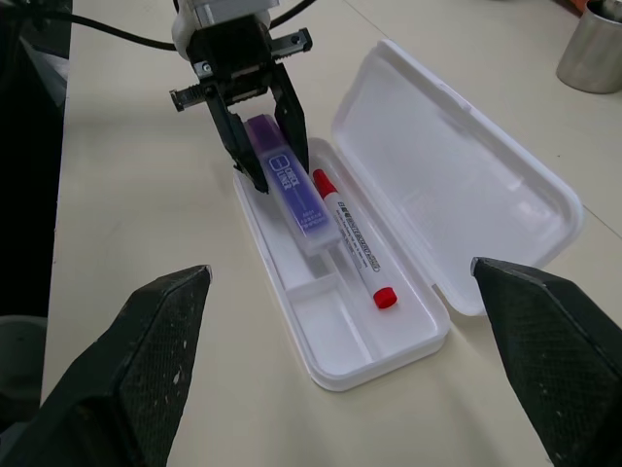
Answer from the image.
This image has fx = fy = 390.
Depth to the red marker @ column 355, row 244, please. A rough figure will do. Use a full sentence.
The estimated depth of the red marker @ column 355, row 244 from the camera is 0.27 m.
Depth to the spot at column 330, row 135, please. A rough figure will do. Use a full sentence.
The estimated depth of the spot at column 330, row 135 from the camera is 0.36 m.
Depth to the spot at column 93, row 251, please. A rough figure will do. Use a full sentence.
The estimated depth of the spot at column 93, row 251 from the camera is 0.28 m.
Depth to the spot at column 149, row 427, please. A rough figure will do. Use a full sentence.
The estimated depth of the spot at column 149, row 427 from the camera is 0.06 m.
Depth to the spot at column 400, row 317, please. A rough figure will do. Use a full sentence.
The estimated depth of the spot at column 400, row 317 from the camera is 0.24 m.
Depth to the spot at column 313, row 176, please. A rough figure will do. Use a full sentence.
The estimated depth of the spot at column 313, row 176 from the camera is 0.31 m.
